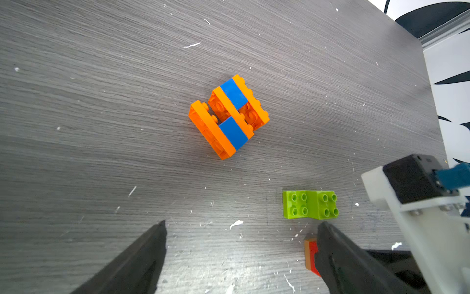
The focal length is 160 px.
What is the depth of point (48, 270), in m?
0.126
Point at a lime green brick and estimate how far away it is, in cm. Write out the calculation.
Position in the image: (306, 203)
Opposite edges: (283, 204), (335, 204)
Size in the image = 335 - 283 = 52 px
True size ≈ 6.7 cm
Depth = focal length × true size / size in the image = 160 × 6.7 / 52 = 20.6 cm
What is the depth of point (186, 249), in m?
0.165
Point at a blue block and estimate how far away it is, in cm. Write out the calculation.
Position in the image: (229, 127)
Opposite edges: (224, 120), (242, 145)
Size in the image = √((242 - 224)² + (145 - 120)²) = 31 px
True size ≈ 3.1 cm
Depth = focal length × true size / size in the image = 160 × 3.1 / 31 = 16.0 cm
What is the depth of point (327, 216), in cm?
20.3
